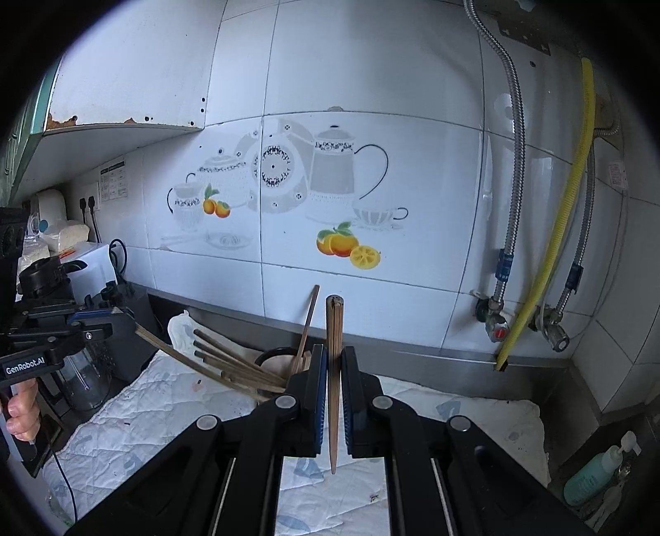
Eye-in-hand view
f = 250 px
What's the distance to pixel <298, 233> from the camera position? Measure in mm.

392 millimeters

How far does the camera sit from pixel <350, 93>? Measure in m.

0.287 meters

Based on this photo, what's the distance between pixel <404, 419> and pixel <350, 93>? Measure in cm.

38.4 centimeters

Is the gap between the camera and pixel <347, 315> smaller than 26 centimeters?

nope

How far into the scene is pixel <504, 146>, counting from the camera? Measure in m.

0.259 meters

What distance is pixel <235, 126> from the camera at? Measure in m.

0.340 meters

